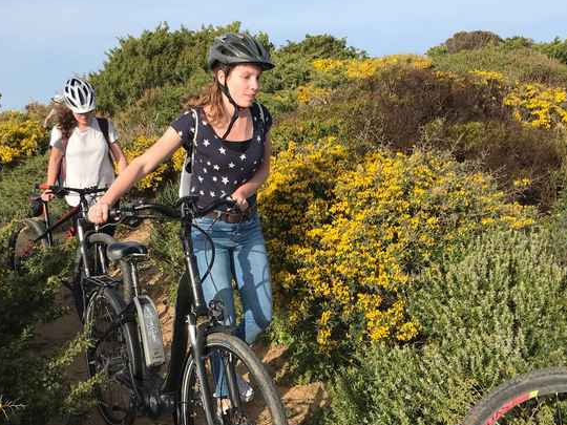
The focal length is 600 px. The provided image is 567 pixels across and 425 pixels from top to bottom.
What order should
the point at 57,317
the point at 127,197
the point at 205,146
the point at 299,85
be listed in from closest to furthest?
the point at 205,146, the point at 57,317, the point at 127,197, the point at 299,85

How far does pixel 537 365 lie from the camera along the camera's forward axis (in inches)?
142

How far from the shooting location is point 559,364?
3.51m

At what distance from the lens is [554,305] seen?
3882 millimetres

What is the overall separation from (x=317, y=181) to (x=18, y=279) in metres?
2.52

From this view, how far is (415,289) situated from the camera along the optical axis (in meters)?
4.48

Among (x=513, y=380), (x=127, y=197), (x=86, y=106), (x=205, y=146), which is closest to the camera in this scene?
(x=513, y=380)

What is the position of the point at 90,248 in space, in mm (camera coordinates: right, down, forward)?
(-1456, 269, 4517)

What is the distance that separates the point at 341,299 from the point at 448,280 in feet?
2.56

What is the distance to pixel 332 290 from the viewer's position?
4.53m

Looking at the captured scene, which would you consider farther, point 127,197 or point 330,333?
point 127,197

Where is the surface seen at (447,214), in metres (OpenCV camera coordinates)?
(1.32, 0.02, 4.91)

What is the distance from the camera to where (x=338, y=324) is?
15.5 ft

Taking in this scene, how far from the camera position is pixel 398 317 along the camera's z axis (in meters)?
4.38

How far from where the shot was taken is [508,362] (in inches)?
139

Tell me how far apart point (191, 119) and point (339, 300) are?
1840 millimetres

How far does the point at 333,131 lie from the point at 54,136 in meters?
3.05

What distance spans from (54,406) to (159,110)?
11618 mm

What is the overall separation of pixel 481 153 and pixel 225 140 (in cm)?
394

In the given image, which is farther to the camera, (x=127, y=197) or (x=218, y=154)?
(x=127, y=197)

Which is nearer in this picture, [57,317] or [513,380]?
[513,380]

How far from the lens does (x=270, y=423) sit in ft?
10.5

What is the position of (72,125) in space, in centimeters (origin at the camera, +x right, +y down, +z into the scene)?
(-201, -83, 577)
